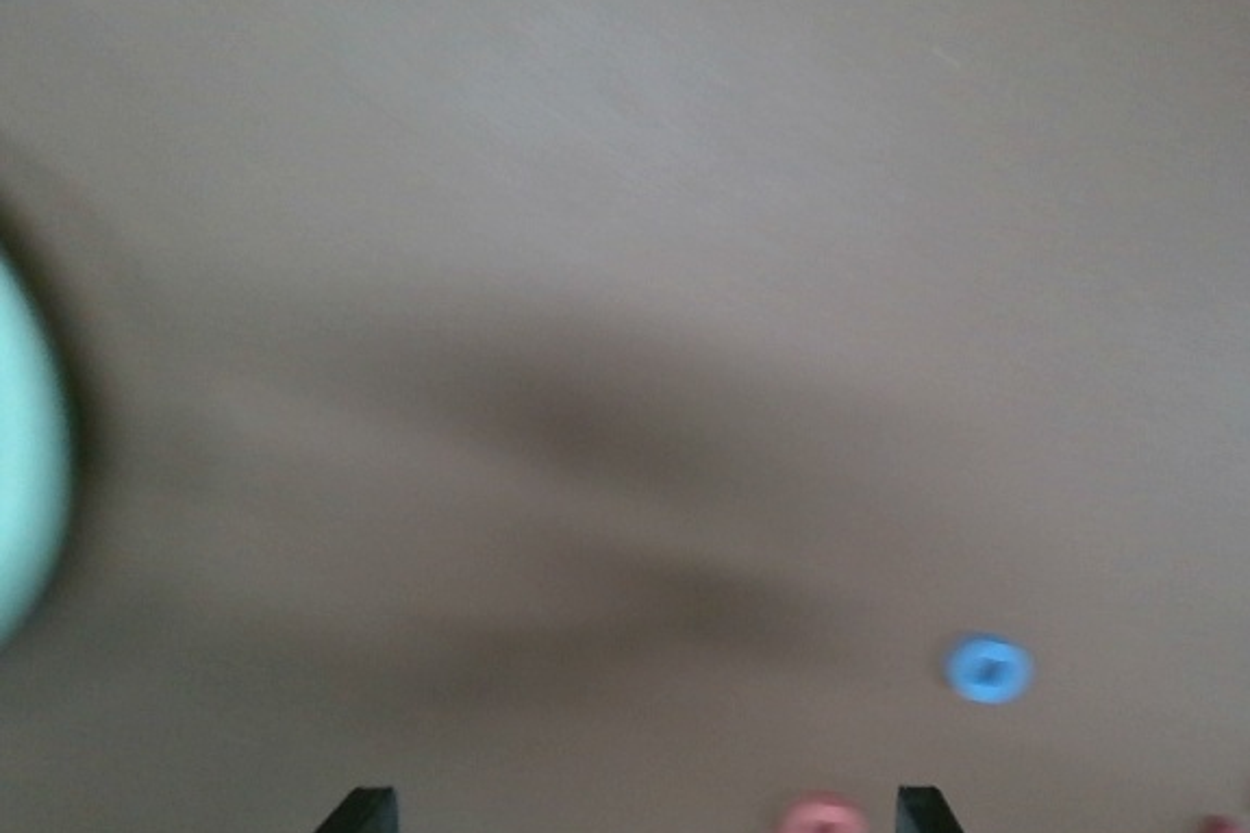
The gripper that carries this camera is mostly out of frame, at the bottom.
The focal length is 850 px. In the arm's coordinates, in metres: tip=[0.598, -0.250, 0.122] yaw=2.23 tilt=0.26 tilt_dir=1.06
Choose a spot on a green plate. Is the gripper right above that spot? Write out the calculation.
Green plate: pixel (25, 455)
Where the gripper would land: (631, 548)
Offset right in the image ≈ -0.173 m
Offset up in the image ≈ 0.047 m
Image right, in the arm's axes = (cos(yaw), sin(yaw)) = (cos(2.23), sin(2.23)) = (-0.612, 0.790)
Image up, in the arm's axes = (-sin(yaw), cos(yaw)) = (-0.790, -0.612)
Move = offset right · image right + offset up · image up = -0.173 · (-0.612, 0.790) + 0.047 · (-0.790, -0.612) = (0.069, -0.165) m
New position = tip + move = (0.598, -0.250) + (0.069, -0.165) = (0.667, -0.415) m
Length of the move = √(0.069² + (-0.165)²) = 0.179 m
Lined up (within 0.02 m)? 0.179 ≥ 0.02, so no
